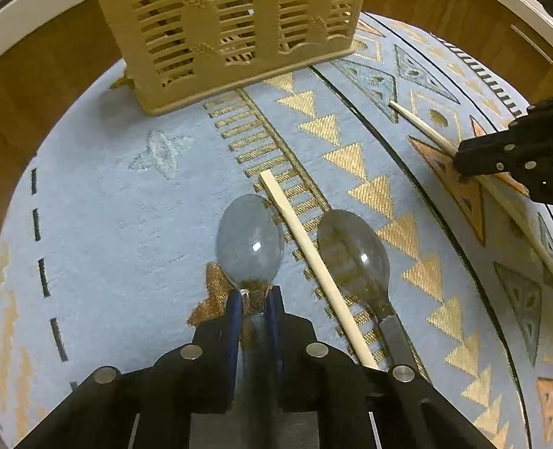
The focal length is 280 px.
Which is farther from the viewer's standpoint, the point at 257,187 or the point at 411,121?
the point at 411,121

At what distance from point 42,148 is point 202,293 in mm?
186

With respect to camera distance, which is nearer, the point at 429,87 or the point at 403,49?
the point at 429,87

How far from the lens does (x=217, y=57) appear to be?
154 mm

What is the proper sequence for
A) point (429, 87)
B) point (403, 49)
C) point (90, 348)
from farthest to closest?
point (403, 49) > point (429, 87) > point (90, 348)

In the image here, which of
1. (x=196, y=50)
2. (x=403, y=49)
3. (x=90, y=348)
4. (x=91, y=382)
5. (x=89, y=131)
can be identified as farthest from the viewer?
(x=403, y=49)

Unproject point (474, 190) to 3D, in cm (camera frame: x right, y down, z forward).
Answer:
(13.7, -2.4, 15.7)

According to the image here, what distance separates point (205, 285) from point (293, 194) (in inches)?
2.62

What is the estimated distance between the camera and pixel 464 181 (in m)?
0.160

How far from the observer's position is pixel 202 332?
9.0 centimetres

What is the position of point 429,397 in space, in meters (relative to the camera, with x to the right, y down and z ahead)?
(0.043, 0.046, 0.057)

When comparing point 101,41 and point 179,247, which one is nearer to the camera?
point 179,247

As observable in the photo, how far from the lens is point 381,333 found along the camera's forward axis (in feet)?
0.405

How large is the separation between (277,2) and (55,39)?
0.856ft

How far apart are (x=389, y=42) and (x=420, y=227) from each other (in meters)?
0.198

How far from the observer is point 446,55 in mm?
223

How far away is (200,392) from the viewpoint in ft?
0.220

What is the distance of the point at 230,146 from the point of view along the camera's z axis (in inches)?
6.36

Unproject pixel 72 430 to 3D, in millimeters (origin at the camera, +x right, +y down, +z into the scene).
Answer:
(-50, 52, 41)

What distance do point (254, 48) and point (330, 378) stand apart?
0.610 ft

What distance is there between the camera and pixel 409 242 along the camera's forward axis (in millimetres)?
142

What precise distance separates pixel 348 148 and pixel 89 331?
0.184 meters

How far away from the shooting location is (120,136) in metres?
0.165
